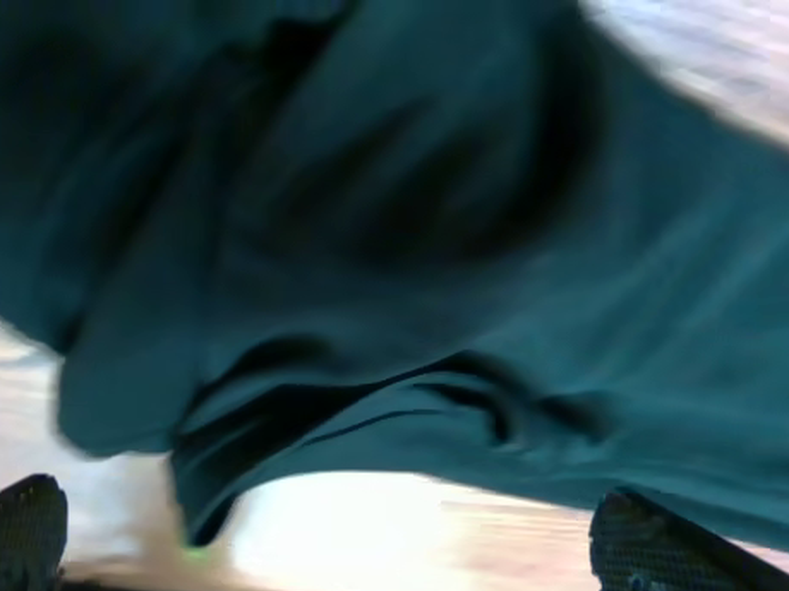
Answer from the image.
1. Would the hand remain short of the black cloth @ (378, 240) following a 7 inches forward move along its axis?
no
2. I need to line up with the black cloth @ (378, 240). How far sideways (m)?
0.014 metres right
